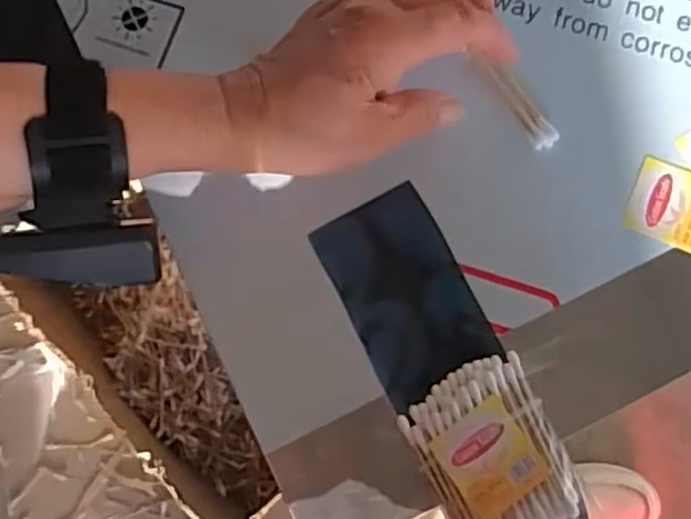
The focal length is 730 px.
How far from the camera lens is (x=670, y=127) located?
367mm

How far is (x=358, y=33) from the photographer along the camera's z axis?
29.5cm

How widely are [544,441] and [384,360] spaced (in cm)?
8.4

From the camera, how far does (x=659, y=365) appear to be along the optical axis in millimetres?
348

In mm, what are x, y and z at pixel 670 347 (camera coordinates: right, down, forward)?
(159, 43, 349)

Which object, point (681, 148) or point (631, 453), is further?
point (631, 453)

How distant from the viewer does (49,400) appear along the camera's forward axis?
82.1cm

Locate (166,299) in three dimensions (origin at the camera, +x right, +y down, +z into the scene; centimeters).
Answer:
(-18.1, 4.0, 75.2)

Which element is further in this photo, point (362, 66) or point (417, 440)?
point (417, 440)

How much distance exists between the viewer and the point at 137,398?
28.45 inches

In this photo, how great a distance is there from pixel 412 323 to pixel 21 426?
614 millimetres

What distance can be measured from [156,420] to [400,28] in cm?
53.0

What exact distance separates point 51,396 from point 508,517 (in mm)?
637

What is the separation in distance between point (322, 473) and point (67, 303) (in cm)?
52.2

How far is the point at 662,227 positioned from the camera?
35.9 cm

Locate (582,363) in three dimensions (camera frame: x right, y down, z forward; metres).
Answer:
(0.115, 0.051, 0.349)

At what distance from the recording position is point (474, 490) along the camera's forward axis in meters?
0.329

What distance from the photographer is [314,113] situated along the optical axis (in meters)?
0.299

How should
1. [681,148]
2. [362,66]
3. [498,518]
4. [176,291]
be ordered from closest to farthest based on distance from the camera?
[362,66] < [498,518] < [681,148] < [176,291]

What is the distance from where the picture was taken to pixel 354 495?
1.137 ft

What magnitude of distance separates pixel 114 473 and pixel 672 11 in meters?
0.693

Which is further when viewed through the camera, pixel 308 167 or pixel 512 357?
pixel 512 357

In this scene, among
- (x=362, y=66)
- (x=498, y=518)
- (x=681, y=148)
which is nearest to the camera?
(x=362, y=66)
